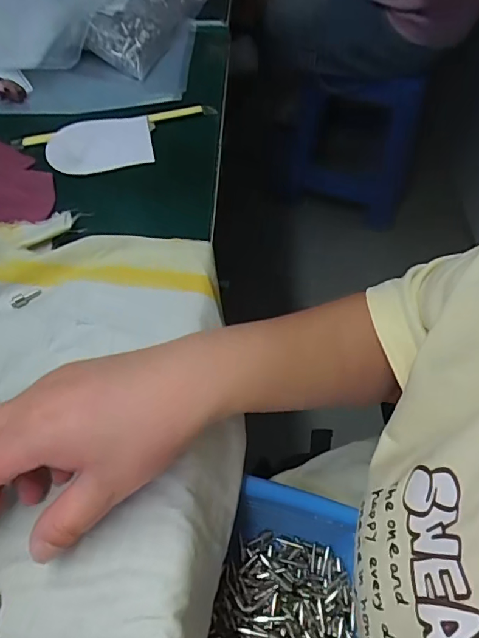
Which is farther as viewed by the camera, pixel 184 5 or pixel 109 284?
pixel 184 5

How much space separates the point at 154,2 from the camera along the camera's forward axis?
56.5 cm

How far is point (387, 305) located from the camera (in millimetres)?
313

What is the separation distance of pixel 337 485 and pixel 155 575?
0.766ft

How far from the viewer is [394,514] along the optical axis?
9.56 inches

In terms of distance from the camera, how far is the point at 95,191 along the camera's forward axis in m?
0.429

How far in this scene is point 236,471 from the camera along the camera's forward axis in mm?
331

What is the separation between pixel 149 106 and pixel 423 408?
39.6cm

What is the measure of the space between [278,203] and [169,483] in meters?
1.344

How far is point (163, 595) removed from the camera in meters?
0.242

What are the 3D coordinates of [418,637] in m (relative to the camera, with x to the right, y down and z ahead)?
(0.077, 0.137, 0.207)

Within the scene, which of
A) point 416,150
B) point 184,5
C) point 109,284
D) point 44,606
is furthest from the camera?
point 416,150

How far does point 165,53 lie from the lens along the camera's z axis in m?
0.545

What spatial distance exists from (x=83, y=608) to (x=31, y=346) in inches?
6.67

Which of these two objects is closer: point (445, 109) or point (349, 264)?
point (445, 109)

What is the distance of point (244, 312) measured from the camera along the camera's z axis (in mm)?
1710

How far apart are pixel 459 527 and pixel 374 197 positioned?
1417 mm

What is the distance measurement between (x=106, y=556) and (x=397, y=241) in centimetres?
153.9

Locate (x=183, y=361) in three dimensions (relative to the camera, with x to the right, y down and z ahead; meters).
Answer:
(-0.028, 0.021, 0.238)

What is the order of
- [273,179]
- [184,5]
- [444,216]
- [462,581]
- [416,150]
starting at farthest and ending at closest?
[273,179], [444,216], [416,150], [184,5], [462,581]

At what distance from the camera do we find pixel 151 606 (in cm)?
23.9

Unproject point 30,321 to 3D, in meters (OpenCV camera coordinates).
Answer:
(-0.149, 0.002, 0.337)

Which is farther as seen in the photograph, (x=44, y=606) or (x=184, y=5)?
(x=184, y=5)
